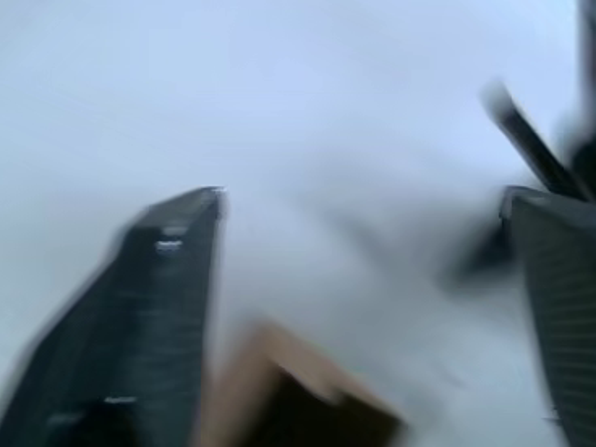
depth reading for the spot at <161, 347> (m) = 0.069
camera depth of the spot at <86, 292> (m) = 0.070
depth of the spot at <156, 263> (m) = 0.071
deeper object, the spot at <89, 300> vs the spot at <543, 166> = spot at <543, 166>
